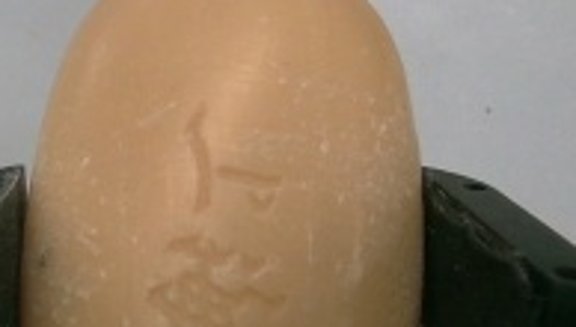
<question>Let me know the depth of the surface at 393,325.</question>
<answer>89 mm</answer>
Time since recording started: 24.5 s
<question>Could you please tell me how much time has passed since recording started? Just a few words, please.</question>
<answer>24.5 seconds</answer>
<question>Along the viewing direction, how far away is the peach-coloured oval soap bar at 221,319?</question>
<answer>77 mm</answer>
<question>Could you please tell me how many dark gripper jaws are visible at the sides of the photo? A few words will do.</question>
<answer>Two dark jaws</answer>
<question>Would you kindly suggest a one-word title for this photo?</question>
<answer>Engraved</answer>
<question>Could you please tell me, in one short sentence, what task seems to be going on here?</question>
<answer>A gripper seems to be grasping or about to grasp a smooth, rounded object.</answer>
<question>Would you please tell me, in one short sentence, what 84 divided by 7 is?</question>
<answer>84 divided by 7 is 12.</answer>
